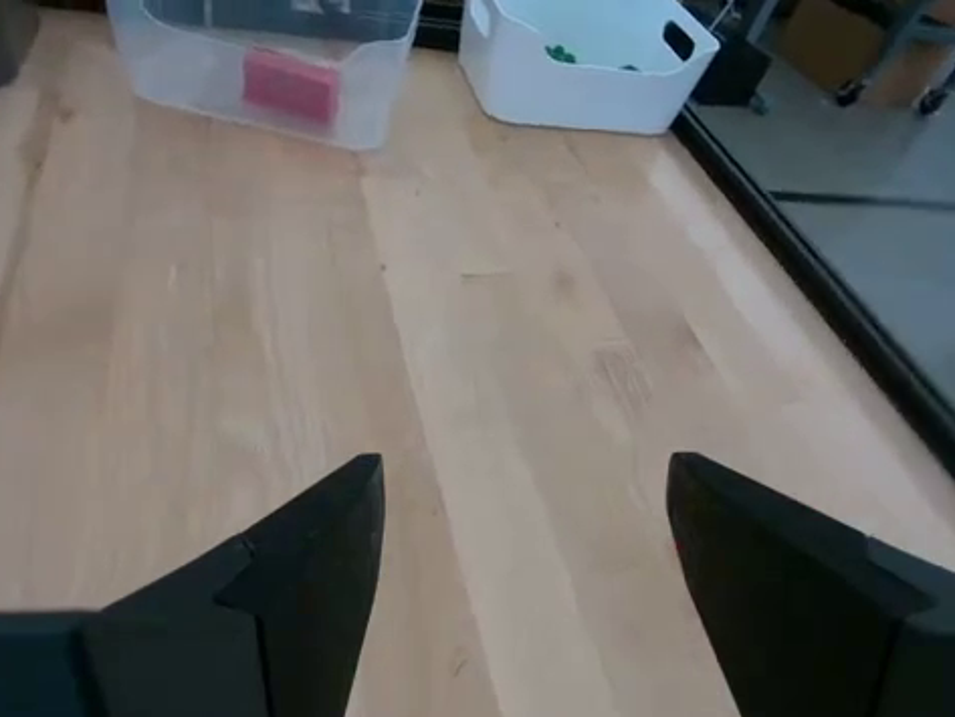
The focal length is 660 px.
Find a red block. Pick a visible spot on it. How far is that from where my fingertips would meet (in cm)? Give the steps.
Where the fingertips would meet: at (525, 480), depth: about 10.9 cm
Red block: at (293, 87), depth: about 41.4 cm
Ahead = object depth - fingertip depth = 41.4 - 10.9 = 30.5 cm
Right of the fingertips: about -11.7 cm
Down from the fingertips: about -19.7 cm
Straight-line distance = sqrt(ahead^2 + right^2 + down^2) = sqrt(30.5^2 + (-11.7)^2 + (-19.7)^2) = 38.1 cm
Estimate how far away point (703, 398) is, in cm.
35.8
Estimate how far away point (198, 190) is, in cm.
37.8
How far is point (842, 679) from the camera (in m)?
0.064
